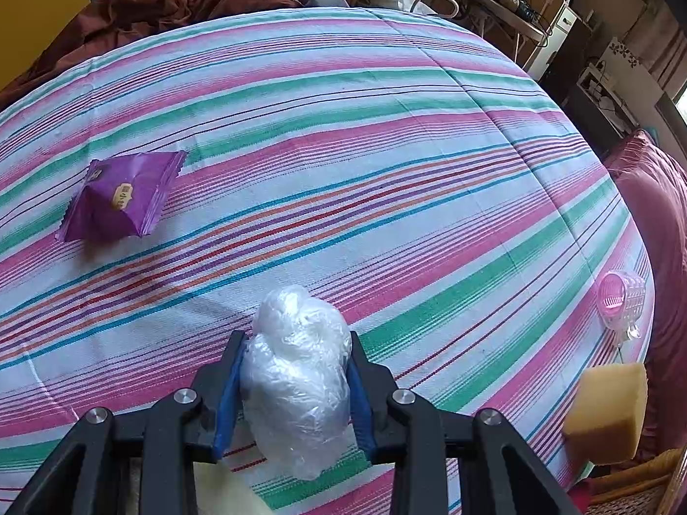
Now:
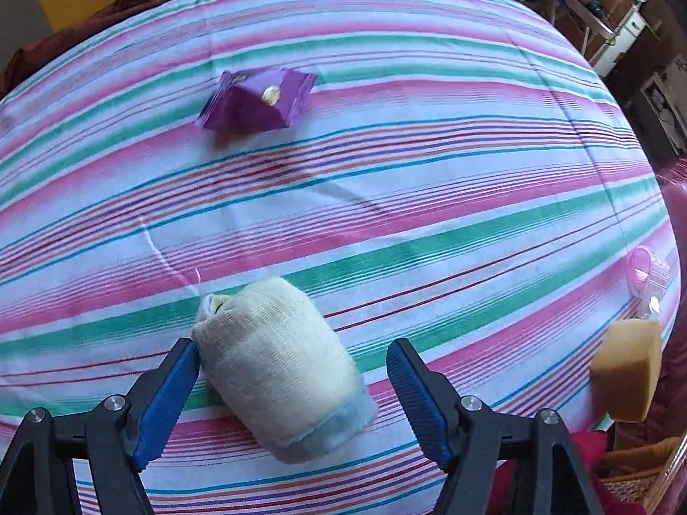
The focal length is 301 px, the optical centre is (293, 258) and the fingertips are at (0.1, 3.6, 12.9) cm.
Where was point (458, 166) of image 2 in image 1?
[372, 241]
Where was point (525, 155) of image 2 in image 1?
[461, 203]
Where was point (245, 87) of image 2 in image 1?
[96, 188]
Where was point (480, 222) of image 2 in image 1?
[405, 311]
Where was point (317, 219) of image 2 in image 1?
[190, 346]
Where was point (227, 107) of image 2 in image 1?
[82, 214]
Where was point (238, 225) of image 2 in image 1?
[107, 357]
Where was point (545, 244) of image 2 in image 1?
[493, 314]
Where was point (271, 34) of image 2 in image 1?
[153, 102]
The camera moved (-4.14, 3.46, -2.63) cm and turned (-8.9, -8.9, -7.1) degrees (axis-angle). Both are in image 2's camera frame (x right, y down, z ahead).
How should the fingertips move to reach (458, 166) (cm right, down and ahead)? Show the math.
In image 1: (372, 241)
Lens distortion: too large to triangulate
Depth by eye ≈ 16.5 cm
Right of the camera ≈ 10.6 cm
Down from the camera ≈ -5.9 cm
Offset = (right, down, depth) - fingertips = (10.6, -5.9, 16.5) - (0.1, 3.6, 12.9) = (10.5, -9.5, 3.6) cm
Between the fingers? no
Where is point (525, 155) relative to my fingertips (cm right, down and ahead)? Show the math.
In image 1: (461, 203)
Lens distortion: too large to triangulate
Depth by eye ≈ 16.7 cm
Right of the camera ≈ 17.6 cm
Down from the camera ≈ -7.8 cm
Offset = (right, down, depth) - fingertips = (17.6, -7.8, 16.7) - (0.1, 3.6, 12.9) = (17.5, -11.4, 3.8) cm
Between the fingers? no
